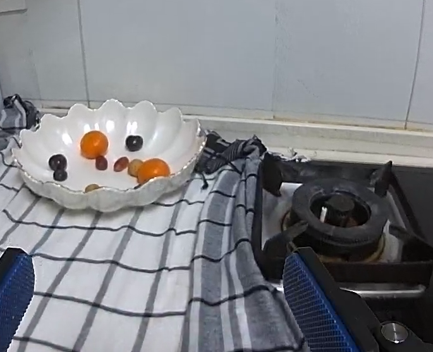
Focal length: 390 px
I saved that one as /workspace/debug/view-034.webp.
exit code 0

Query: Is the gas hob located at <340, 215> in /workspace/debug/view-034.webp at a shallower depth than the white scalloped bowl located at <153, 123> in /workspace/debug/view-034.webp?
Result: yes
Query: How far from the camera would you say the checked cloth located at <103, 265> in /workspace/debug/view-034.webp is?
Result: about 41.6 centimetres
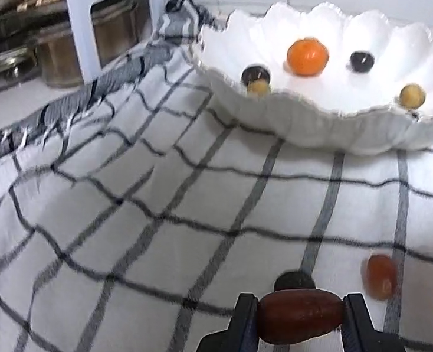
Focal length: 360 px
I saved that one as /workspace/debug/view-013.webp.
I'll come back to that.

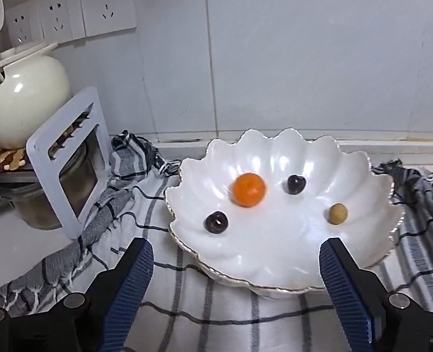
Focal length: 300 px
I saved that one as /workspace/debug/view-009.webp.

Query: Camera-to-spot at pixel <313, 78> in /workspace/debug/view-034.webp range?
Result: about 62.8 centimetres
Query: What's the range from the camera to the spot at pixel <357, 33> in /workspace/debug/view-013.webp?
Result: about 40.3 centimetres
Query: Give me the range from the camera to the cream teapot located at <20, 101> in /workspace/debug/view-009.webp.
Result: about 31.0 centimetres
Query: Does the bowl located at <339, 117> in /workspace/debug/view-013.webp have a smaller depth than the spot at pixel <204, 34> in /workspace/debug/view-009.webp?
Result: yes
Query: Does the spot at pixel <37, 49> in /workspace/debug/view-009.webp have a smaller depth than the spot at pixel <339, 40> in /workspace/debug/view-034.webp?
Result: yes
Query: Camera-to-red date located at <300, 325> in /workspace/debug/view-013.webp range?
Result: about 10.6 centimetres
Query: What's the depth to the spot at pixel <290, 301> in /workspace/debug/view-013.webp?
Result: about 10.9 centimetres
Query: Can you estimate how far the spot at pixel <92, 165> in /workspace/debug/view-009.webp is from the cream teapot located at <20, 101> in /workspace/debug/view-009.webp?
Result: about 17.4 centimetres
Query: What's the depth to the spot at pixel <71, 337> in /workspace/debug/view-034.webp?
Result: about 33.1 centimetres
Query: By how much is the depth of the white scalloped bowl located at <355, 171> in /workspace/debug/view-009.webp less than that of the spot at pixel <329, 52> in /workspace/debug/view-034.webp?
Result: 21.2 centimetres
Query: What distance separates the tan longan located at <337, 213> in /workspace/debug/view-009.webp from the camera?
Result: about 35.6 centimetres
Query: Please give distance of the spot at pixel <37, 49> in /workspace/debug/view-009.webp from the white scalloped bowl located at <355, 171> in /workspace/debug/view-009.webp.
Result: about 47.2 centimetres
